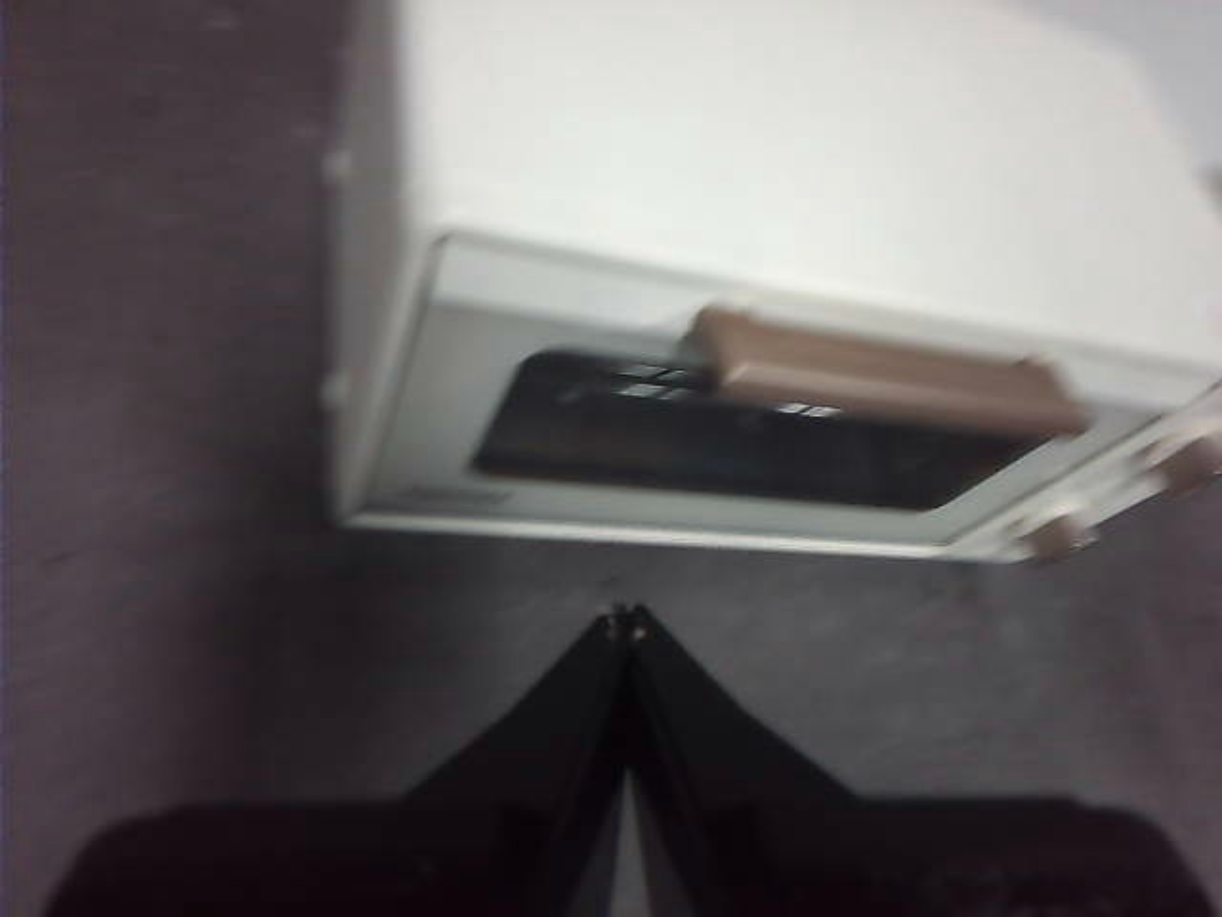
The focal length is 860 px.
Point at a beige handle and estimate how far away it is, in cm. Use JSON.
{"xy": [760, 362], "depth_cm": 24.6}
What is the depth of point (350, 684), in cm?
34.6
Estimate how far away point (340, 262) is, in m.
0.396
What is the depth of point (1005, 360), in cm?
28.4
